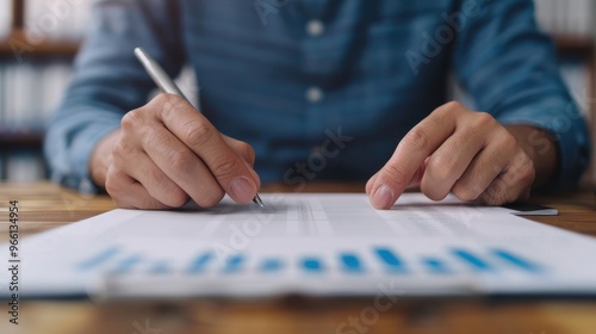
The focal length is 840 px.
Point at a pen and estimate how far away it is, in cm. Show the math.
Location: (168, 86)
Edge pixels: (137, 48), (264, 206)
Span in the image = √((264 - 137)² + (206 - 48)²) = 203 px
True span ≈ 13.0 cm
Distance = focal length × true span / span in the image = 840 × 13.0 / 203 = 53.8 cm
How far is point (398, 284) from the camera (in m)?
0.314
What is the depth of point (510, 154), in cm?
50.6
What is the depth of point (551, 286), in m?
0.315
